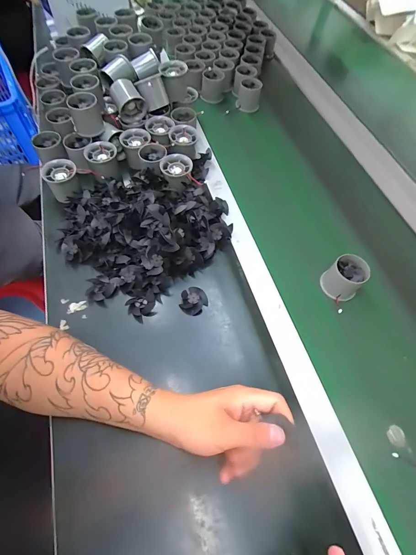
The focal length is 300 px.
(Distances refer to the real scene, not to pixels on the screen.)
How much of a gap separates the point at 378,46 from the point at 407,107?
25.7cm

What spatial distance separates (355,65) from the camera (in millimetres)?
1084

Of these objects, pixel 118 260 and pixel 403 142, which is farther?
pixel 403 142

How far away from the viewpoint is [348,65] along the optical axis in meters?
1.110

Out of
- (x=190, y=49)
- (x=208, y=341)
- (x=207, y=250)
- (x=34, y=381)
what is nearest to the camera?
(x=34, y=381)

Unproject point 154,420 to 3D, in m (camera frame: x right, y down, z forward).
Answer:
(-0.054, 0.145, 0.303)

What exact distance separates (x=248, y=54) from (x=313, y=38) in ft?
2.446

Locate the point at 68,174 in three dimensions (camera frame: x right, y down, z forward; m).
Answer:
(-0.242, -0.179, 0.517)

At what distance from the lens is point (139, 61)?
0.613m

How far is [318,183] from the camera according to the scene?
1001mm

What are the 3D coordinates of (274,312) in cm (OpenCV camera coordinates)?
(9.9, 5.2, 44.6)

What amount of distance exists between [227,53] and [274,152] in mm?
287

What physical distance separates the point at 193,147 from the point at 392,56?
2.926 feet

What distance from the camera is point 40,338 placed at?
0.340 metres

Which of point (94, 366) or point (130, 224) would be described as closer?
point (94, 366)

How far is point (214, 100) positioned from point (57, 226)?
0.521m

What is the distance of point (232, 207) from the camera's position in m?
0.547

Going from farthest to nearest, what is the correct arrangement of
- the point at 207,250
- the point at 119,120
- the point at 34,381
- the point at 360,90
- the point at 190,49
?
the point at 360,90 > the point at 190,49 > the point at 119,120 > the point at 207,250 > the point at 34,381

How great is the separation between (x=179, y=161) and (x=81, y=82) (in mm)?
261

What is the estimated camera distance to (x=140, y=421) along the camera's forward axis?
1.019 feet

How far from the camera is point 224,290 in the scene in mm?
462

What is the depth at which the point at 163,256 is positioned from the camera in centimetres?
43.0

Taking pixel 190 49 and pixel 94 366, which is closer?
pixel 94 366
